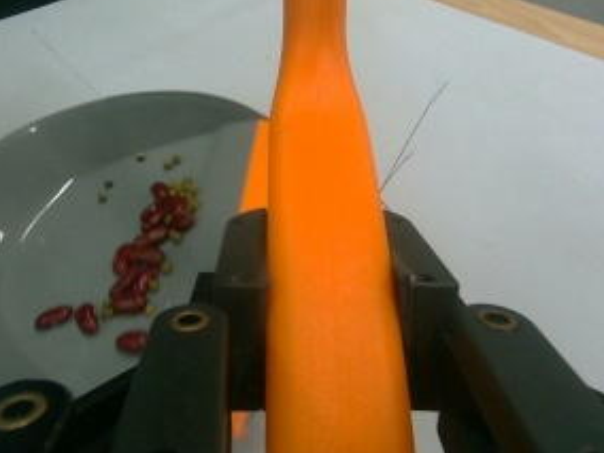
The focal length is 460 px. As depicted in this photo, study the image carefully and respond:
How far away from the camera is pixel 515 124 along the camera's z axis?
12.03 inches

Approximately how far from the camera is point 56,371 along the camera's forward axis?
7.72 inches

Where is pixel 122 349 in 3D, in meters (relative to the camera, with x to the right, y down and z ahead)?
(-0.080, 0.055, 0.202)

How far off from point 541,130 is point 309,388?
0.941ft

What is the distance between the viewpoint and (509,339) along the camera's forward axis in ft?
0.223

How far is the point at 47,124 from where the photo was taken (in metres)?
0.243

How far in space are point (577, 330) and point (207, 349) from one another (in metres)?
0.201

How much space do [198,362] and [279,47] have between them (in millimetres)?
353

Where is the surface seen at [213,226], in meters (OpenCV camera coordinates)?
(-0.047, 0.000, 0.241)

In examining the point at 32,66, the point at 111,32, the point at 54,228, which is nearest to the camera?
the point at 54,228

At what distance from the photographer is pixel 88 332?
0.206 m

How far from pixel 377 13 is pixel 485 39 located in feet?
0.308

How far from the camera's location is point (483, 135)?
0.983ft

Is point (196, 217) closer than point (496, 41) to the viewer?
Yes

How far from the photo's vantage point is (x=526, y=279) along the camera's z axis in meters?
0.228

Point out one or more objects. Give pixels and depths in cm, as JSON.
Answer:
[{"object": "dustpan", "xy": [15, 264], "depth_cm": 23.1}, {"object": "orange brush handle", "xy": [330, 243], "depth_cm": 8.6}]

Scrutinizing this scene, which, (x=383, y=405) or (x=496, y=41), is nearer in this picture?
(x=383, y=405)

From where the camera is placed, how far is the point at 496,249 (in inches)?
9.43
